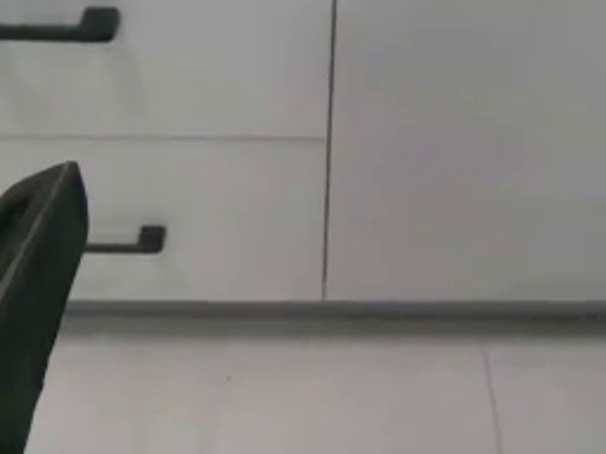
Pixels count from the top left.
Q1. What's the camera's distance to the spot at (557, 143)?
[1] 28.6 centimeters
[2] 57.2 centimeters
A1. 2

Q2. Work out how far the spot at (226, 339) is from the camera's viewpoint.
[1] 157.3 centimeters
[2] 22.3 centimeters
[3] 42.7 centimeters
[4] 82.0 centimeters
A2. 4

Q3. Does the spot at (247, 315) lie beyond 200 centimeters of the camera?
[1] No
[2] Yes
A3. 1

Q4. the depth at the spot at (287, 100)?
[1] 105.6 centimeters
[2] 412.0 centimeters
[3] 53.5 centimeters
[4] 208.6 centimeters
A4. 3

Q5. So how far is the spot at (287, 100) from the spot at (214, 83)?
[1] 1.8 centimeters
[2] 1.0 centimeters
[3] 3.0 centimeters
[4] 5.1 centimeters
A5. 4

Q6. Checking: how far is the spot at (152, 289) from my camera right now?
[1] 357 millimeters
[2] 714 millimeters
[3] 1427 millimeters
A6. 2

